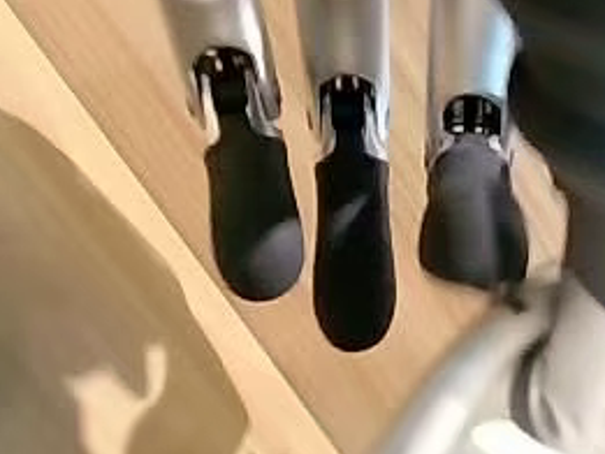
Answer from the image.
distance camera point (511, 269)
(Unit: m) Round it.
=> 0.08 m
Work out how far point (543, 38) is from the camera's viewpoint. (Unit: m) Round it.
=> 0.05 m
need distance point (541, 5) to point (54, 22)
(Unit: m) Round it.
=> 0.10 m
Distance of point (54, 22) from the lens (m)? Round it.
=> 0.13 m
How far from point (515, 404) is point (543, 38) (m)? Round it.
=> 0.05 m
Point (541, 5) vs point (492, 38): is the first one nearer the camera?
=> Yes
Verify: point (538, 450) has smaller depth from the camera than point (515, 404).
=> No
